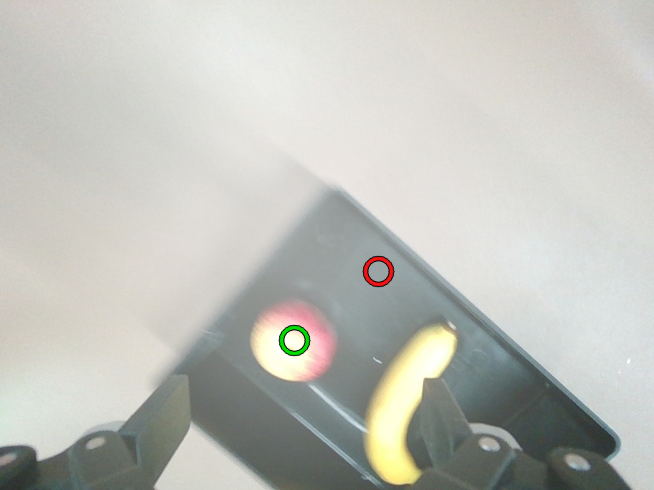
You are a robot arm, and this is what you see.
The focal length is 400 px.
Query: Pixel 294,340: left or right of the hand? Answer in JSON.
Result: {"estimate": "left"}
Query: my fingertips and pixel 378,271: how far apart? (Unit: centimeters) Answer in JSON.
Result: {"estimate_cm": 25.5}
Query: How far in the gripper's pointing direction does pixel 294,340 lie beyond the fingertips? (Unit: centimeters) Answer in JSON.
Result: {"estimate_cm": 19.5}
